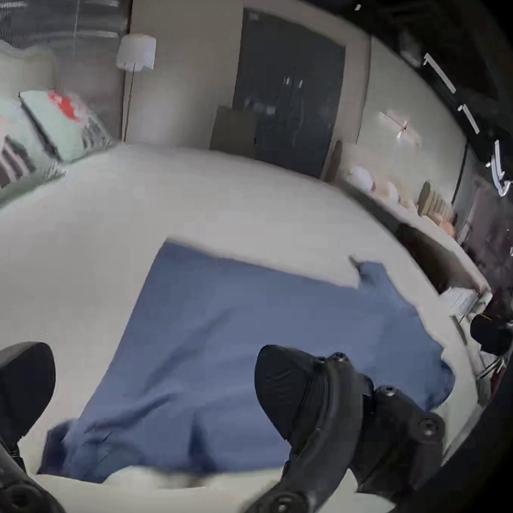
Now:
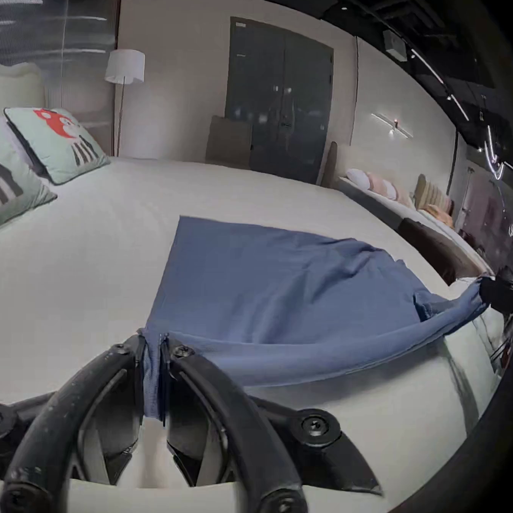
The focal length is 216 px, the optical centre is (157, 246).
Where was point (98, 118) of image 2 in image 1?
[108, 101]
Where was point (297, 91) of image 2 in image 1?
[307, 86]
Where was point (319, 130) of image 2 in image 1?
[326, 127]
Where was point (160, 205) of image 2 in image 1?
[157, 186]
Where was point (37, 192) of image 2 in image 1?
[48, 169]
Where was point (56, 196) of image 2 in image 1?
[64, 174]
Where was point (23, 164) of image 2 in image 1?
[36, 144]
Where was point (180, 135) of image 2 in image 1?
[187, 121]
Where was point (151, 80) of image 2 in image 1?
[162, 66]
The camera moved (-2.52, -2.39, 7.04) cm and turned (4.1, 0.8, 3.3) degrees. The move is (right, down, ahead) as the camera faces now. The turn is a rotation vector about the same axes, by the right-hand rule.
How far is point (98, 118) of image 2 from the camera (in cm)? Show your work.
In image 1: (108, 101)
Lens distortion: too large to triangulate
Estimated depth ≈ 200.9 cm
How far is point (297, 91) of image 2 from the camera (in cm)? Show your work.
In image 1: (307, 86)
Lens distortion: too large to triangulate
Estimated depth ≈ 186.5 cm
